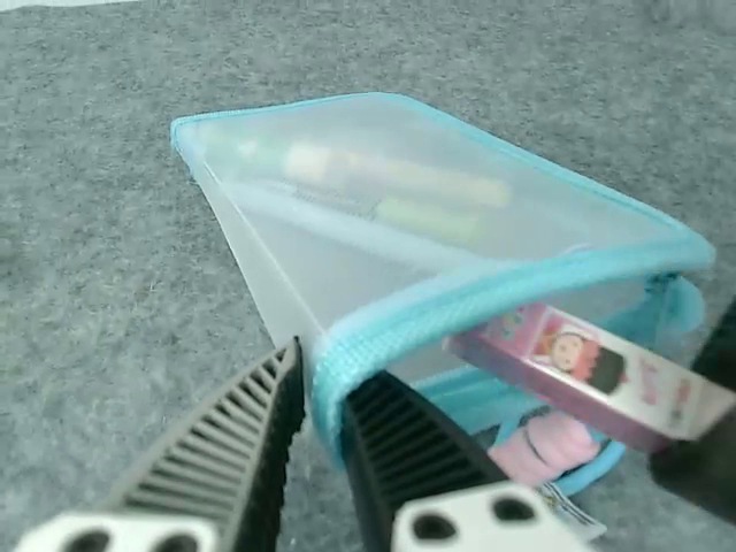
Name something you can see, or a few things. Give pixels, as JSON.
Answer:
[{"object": "pouch", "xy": [380, 220]}]

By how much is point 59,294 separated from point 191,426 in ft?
0.534

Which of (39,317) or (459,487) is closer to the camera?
(459,487)

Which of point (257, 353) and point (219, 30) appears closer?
point (257, 353)

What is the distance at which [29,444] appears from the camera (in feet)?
0.604

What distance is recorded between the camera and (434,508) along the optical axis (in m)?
0.073

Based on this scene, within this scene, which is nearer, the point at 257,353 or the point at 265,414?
the point at 265,414

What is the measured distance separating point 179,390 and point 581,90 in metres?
0.294

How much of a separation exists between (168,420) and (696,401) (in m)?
0.167

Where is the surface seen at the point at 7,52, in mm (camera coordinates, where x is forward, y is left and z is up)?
(316, 220, 138)

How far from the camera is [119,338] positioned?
0.211 meters

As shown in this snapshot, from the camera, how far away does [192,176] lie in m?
0.265

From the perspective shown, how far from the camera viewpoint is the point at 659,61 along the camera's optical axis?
351 millimetres

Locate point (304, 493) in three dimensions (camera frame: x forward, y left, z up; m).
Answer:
(0.180, 0.022, -0.075)

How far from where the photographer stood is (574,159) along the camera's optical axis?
0.296 metres

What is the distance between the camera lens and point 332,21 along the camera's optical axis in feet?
1.175

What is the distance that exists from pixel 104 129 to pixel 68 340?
13.1 cm

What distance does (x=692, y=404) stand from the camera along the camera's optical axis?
0.351 ft
